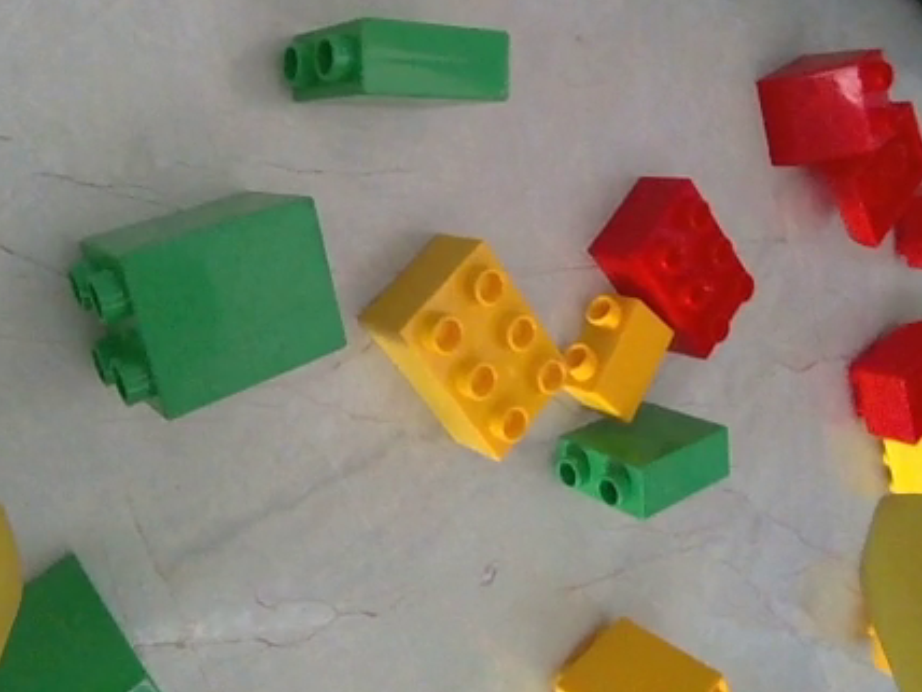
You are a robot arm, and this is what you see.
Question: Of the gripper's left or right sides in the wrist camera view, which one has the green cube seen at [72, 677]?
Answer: Left.

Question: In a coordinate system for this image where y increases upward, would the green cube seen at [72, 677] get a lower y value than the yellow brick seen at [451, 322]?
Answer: Yes.

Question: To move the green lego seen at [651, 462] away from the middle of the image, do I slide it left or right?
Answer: Right.

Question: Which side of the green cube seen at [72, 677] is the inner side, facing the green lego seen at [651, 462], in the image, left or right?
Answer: Right.

